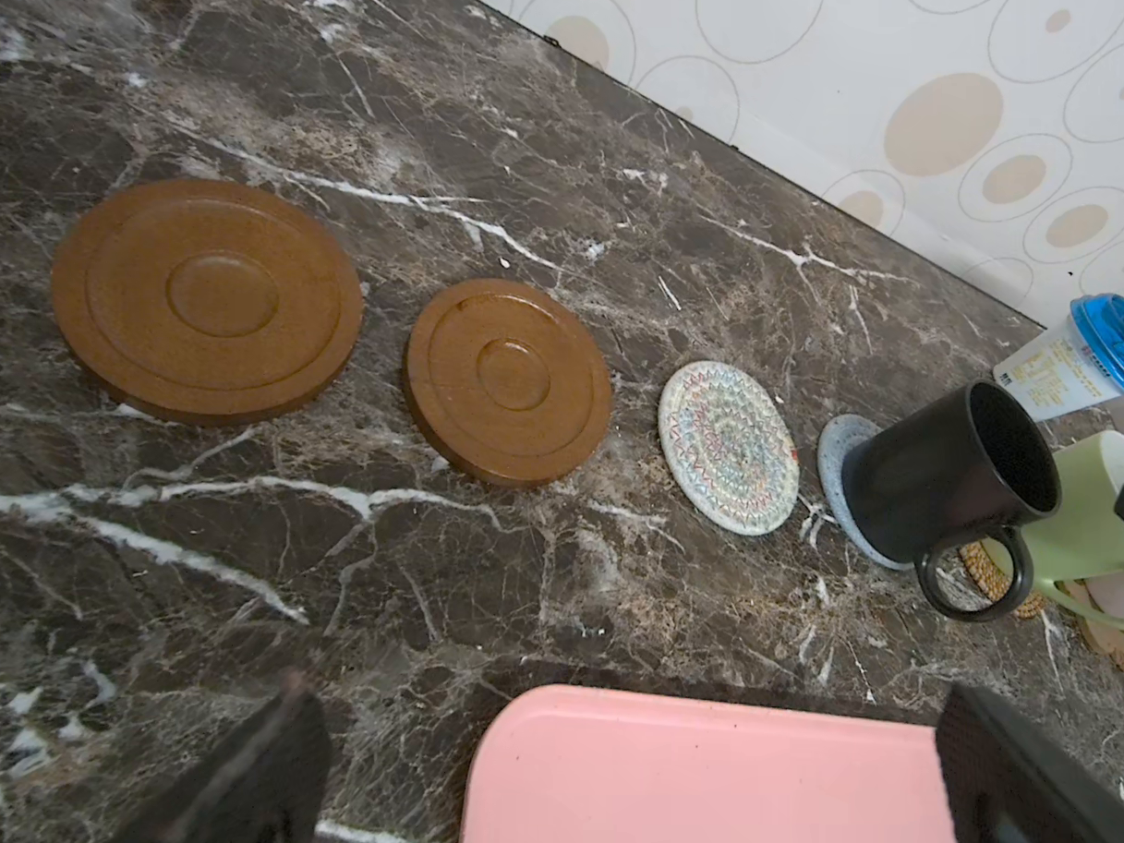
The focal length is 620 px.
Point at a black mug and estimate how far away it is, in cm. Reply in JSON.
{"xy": [952, 475], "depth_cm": 35.3}
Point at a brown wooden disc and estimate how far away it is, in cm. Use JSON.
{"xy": [207, 302], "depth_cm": 25.9}
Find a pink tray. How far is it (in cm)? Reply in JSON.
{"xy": [651, 810], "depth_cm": 26.4}
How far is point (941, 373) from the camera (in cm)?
57.2
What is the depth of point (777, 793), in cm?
29.7
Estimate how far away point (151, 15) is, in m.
0.32
